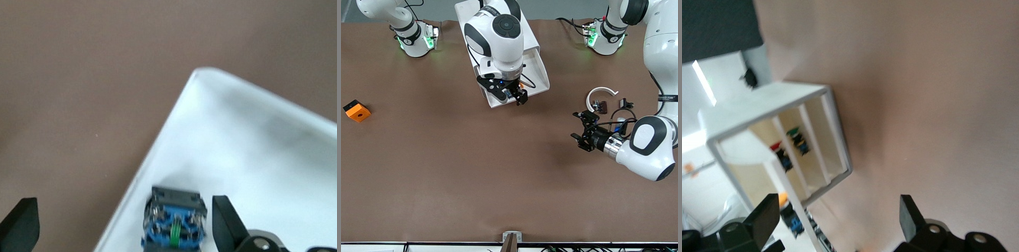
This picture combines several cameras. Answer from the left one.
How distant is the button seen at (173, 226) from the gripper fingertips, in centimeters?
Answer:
3.0 centimeters
